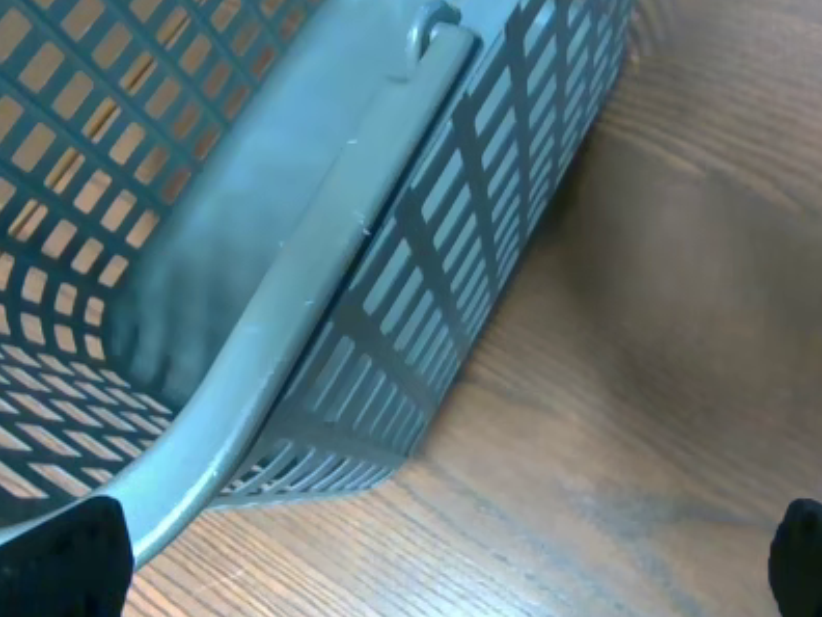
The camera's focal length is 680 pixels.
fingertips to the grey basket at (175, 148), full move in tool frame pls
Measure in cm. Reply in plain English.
The hand-frame displacement from the fingertips to the grey basket at (175, 148) is 17.8 cm left, 3.4 cm down and 36.9 cm forward.

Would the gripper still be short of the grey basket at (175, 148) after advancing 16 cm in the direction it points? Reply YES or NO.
YES

